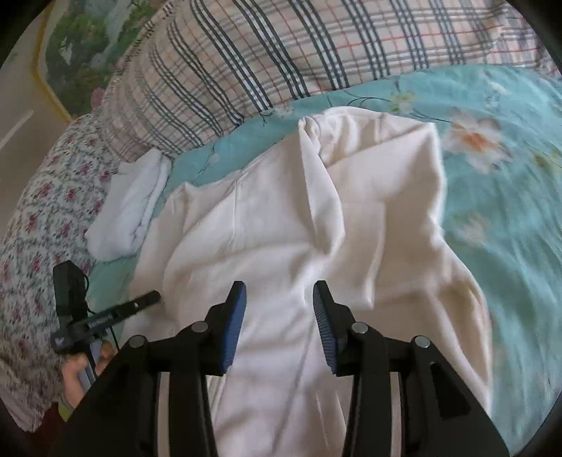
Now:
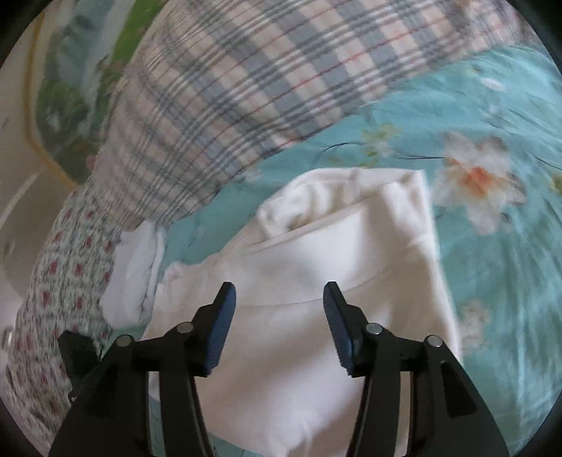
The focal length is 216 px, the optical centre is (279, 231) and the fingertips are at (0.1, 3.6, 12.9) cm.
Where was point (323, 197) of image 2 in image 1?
[354, 129]
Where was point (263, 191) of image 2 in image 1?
[293, 122]
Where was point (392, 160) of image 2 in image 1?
[411, 116]
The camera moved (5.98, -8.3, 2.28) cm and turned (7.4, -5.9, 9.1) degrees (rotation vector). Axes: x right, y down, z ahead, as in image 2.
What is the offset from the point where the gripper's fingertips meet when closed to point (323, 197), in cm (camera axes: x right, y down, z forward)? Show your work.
Same point in image 1: (354, 129)
Lens distortion: too large to triangulate
Depth by eye ≈ 23.5 cm
Right of the camera ≈ 4.9 cm
Down from the camera ≈ -3.9 cm
Offset = (right, down, depth) − fingertips = (4.9, -3.9, 23.5) − (0.1, 3.6, 12.9) = (4.8, -7.5, 10.6) cm
If I closed now, would that point be between the fingertips? no
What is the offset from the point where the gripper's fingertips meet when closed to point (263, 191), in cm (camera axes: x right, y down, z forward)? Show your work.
Same point in image 1: (293, 122)
Lens distortion: too large to triangulate
Depth by eye ≈ 34.2 cm
Right of the camera ≈ -2.5 cm
Down from the camera ≈ -6.6 cm
Offset = (right, down, depth) − fingertips = (-2.5, -6.6, 34.2) − (0.1, 3.6, 12.9) = (-2.6, -10.2, 21.3) cm
If I closed now, would that point be between the fingertips? no
